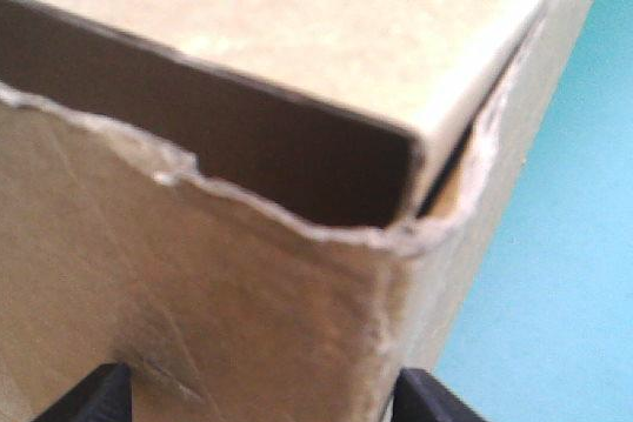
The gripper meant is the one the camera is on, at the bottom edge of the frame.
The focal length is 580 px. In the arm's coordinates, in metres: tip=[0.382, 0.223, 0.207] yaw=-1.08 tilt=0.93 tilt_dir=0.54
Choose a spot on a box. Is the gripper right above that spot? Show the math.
Box: at (241, 202)
Where the gripper would land: (261, 407)
Offset right in the image ≈ 0.001 m
Offset up in the image ≈ 0.006 m
Image right, in the arm's axes = (cos(yaw), sin(yaw)) = (cos(-1.08), sin(-1.08)) = (0.471, -0.882)
Image up, in the arm's axes = (-sin(yaw), cos(yaw)) = (0.882, 0.471)
Move = offset right · image right + offset up · image up = 0.001 · (0.471, -0.882) + 0.006 · (0.882, 0.471) = (0.006, 0.002) m
New position = tip + move = (0.382, 0.223) + (0.006, 0.002) = (0.388, 0.225) m
Distance to move = √(0.006² + 0.002²) = 0.006 m
Lined up (within 0.02 m)? 0.006 < 0.02, so yes
